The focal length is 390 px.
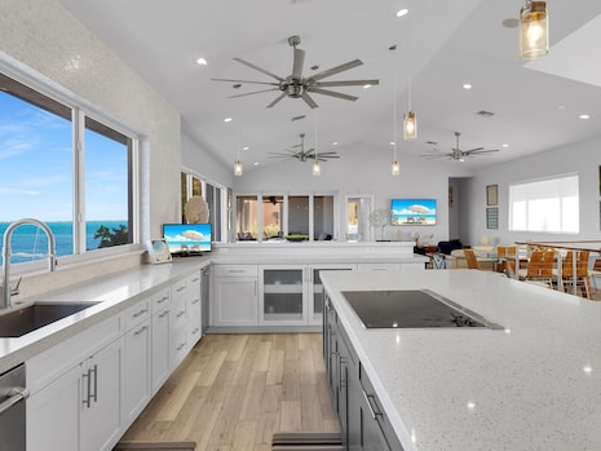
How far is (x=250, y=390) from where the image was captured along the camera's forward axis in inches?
117

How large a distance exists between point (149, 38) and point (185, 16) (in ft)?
1.24

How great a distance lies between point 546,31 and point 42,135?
2.88 meters

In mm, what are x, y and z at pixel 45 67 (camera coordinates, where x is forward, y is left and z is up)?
(2281, 1494, 925)

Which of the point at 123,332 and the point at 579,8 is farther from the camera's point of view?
the point at 579,8

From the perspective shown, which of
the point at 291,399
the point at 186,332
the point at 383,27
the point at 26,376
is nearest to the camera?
the point at 26,376

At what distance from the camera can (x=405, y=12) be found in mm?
3747

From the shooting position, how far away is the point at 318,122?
7.87 metres

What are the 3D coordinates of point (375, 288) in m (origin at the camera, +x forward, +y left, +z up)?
(2.31, -0.44, -0.37)

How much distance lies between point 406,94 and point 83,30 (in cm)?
588

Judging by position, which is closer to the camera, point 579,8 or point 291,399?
point 291,399

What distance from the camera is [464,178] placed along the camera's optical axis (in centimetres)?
1316

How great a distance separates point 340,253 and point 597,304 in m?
2.96

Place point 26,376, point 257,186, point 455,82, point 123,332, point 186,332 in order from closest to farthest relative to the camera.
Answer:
point 26,376
point 123,332
point 186,332
point 455,82
point 257,186

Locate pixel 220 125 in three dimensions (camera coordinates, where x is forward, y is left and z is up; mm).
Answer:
(6102, 1251, 1550)

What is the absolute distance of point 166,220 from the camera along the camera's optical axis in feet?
14.8

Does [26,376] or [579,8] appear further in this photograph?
[579,8]

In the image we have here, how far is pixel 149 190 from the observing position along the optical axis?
400 centimetres

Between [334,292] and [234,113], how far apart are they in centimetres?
408

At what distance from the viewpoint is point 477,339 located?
52.2 inches

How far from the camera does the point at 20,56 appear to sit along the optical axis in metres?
2.07

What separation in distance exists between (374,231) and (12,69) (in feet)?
32.7

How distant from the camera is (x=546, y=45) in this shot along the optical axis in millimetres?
1500
